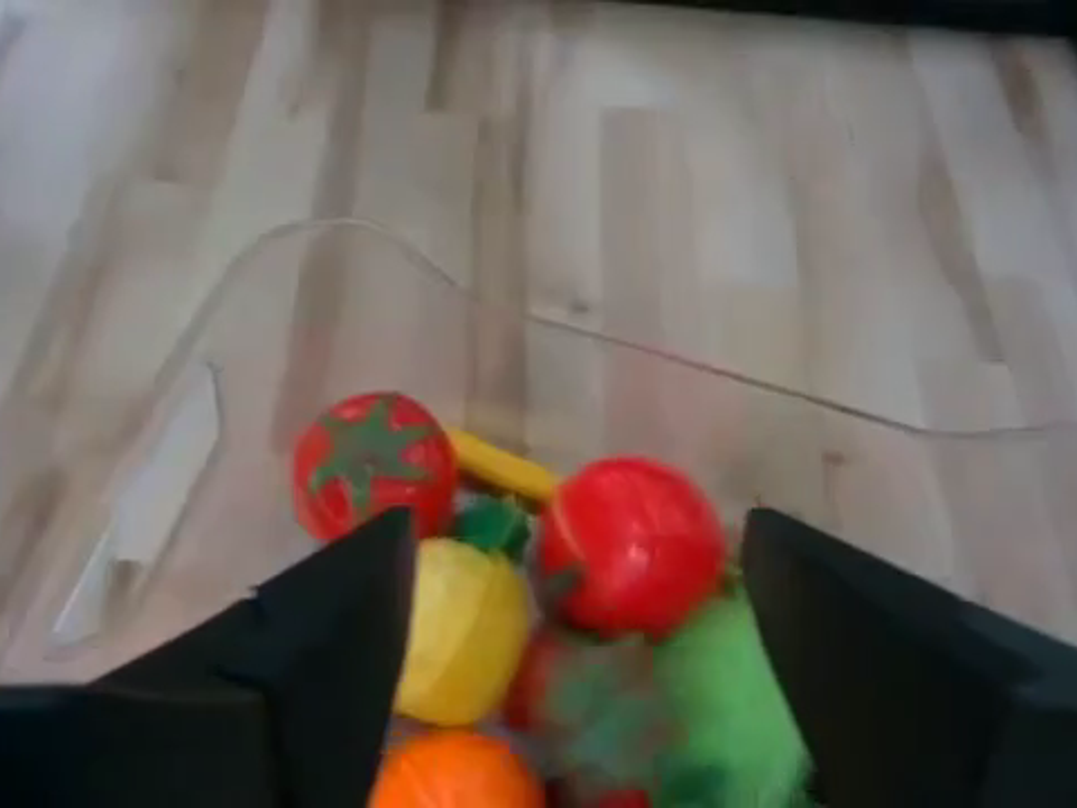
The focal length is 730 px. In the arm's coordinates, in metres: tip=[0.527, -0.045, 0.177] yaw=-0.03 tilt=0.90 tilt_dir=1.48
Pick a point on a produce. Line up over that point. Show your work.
Produce: pixel (472, 591)
Going straight down, the gripper lands at: (521, 694)
Error right in the picture: about -0.016 m
Error up in the picture: about 0.025 m
Picture right, in the arm's axes = (cos(yaw), sin(yaw)) = (cos(-0.03), sin(-0.03)) = (1.000, -0.030)
Picture up, in the arm's axes = (-sin(yaw), cos(yaw)) = (0.030, 1.000)
Move = error right * picture right + error up * picture up = -0.016 * (1.000, -0.030) + 0.025 * (0.030, 1.000) = (-0.015, 0.025) m
New position = tip + move = (0.527, -0.045) + (-0.015, 0.025) = (0.512, -0.020) m
Length of the move = sqrt((-0.015)^2 + 0.025^2) = 0.029 m
Lined up to begin with (within 0.02 m)? 0.029 >= 0.02, so no
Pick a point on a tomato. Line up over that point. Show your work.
Tomato: pixel (371, 450)
Going straight down, the gripper lands at: (521, 694)
Error right in the picture: about -0.049 m
Error up in the picture: about 0.068 m
Picture right, in the arm's axes = (cos(yaw), sin(yaw)) = (cos(-0.03), sin(-0.03)) = (1.000, -0.030)
Picture up, in the arm's axes = (-sin(yaw), cos(yaw)) = (0.030, 1.000)
Move = error right * picture right + error up * picture up = -0.049 * (1.000, -0.030) + 0.068 * (0.030, 1.000) = (-0.047, 0.069) m
New position = tip + move = (0.527, -0.045) + (-0.047, 0.069) = (0.480, 0.024) m
Length of the move = sqrt((-0.047)^2 + 0.069^2) = 0.083 m
Lined up to begin with (within 0.02 m)? 0.083 >= 0.02, so no
